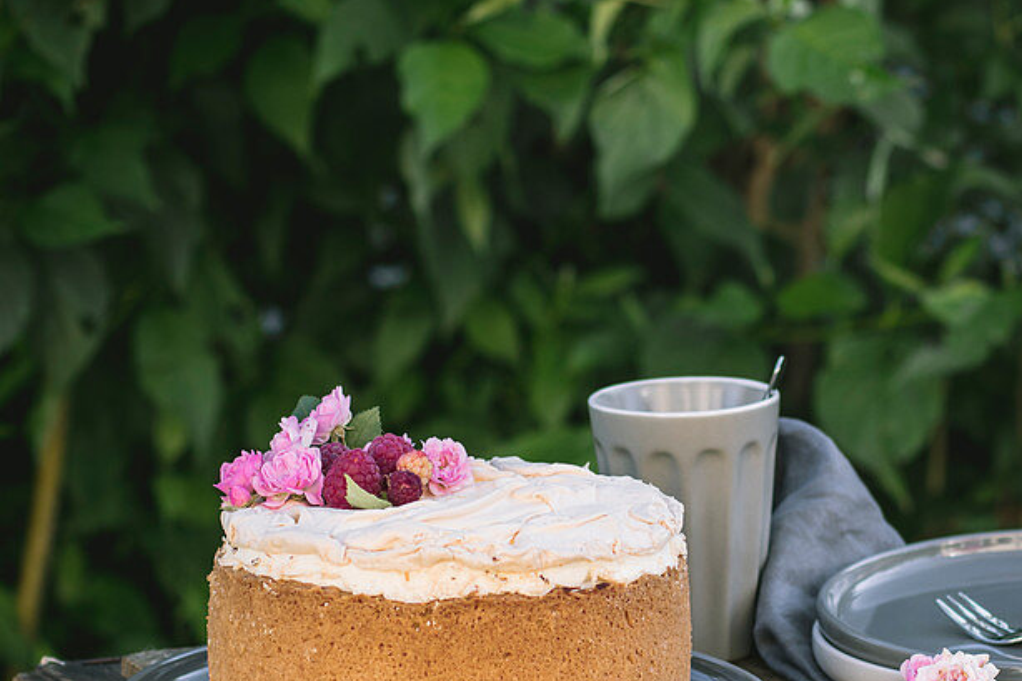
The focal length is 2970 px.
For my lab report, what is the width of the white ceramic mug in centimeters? 8.0 centimetres
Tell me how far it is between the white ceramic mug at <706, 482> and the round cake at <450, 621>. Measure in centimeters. Approximately 26.2 centimetres.
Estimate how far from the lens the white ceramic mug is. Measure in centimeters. 139.4 centimetres from the camera.
